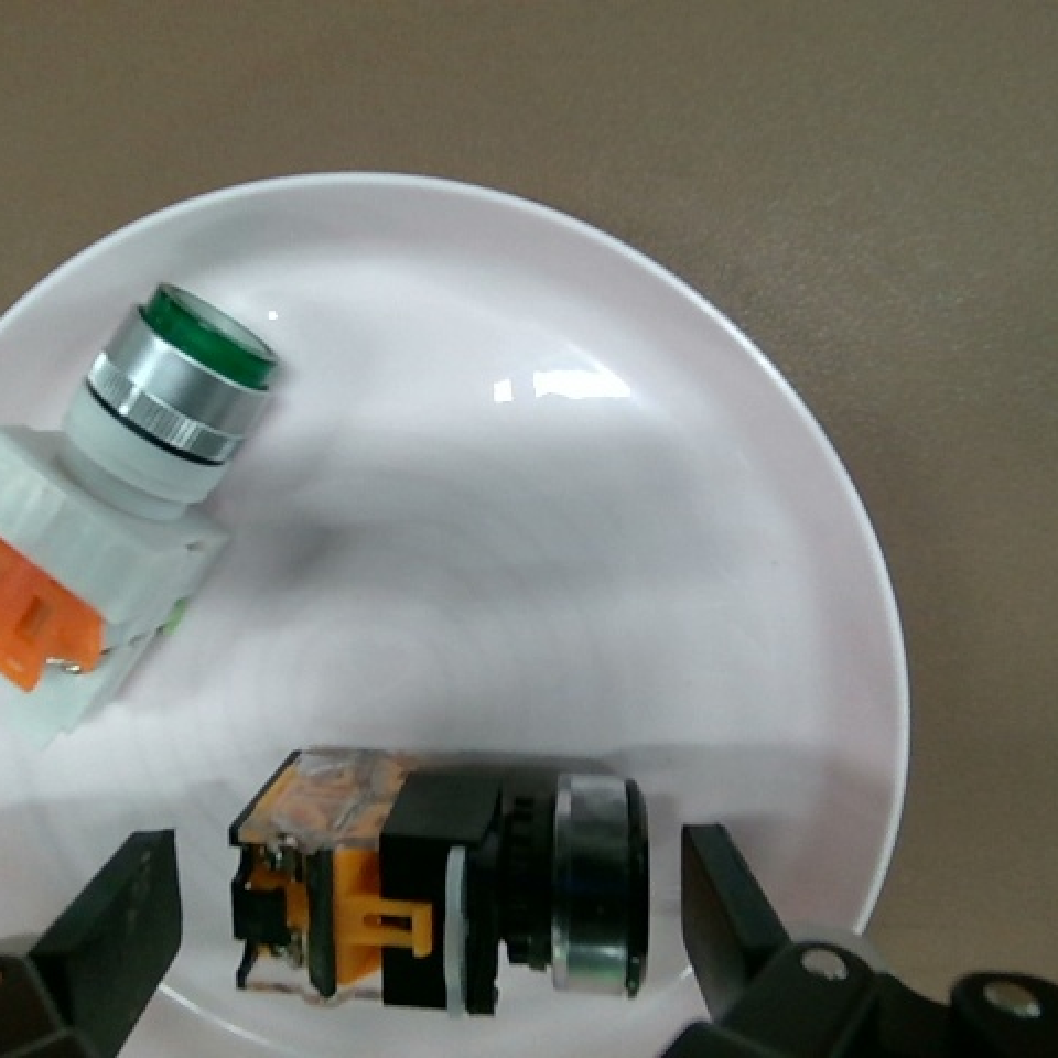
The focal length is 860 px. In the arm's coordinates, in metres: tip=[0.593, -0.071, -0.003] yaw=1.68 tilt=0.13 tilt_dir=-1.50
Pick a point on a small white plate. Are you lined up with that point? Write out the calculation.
Small white plate: pixel (536, 512)
Where the gripper would land: (429, 842)
Gap right in the picture: about 0.021 m
Gap up in the picture: about 0.064 m
Picture right, in the arm's axes = (cos(yaw), sin(yaw)) = (cos(1.68), sin(1.68)) = (-0.109, 0.994)
Picture up, in the arm's axes = (-sin(yaw), cos(yaw)) = (-0.994, -0.109)
Move = gap right * picture right + gap up * picture up = 0.021 * (-0.109, 0.994) + 0.064 * (-0.994, -0.109) = (-0.066, 0.014) m
Target = tip + move = (0.593, -0.071) + (-0.066, 0.014) = (0.527, -0.057) m
Distance to move = sqrt((-0.066)^2 + 0.014^2) = 0.067 m
Lined up (within 0.02 m)? 0.067 >= 0.02, so no
